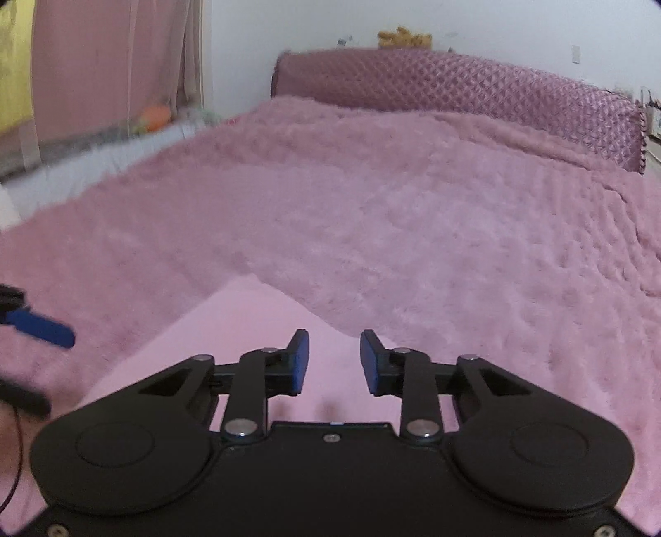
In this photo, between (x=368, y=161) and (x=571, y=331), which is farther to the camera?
(x=368, y=161)

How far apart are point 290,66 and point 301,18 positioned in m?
0.42

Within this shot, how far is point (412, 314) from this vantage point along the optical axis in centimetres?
38.6

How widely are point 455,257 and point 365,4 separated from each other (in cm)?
175.6

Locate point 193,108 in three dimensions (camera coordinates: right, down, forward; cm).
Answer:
(-72.5, -82.5, 133.1)

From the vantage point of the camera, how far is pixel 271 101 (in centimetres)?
134.9

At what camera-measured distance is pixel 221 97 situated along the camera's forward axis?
1422mm

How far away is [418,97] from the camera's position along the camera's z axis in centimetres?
125.7

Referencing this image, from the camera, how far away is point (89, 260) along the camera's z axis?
0.47 m

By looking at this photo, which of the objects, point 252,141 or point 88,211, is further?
point 252,141

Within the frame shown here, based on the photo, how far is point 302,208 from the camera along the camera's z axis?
67.4 centimetres

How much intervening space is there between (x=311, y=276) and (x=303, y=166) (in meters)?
0.60

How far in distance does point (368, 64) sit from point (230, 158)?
3.036 feet

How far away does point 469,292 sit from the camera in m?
0.42

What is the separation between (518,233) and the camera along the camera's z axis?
60.7 centimetres

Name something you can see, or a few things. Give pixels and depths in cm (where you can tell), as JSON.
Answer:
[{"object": "garment", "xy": [248, 326], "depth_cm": 30.3}, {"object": "white ledge", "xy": [83, 165], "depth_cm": 89.7}, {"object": "curtain", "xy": [103, 62]}]

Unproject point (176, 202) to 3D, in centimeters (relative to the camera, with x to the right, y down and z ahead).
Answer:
(-41.2, -16.6, 72.2)

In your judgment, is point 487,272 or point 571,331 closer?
point 571,331
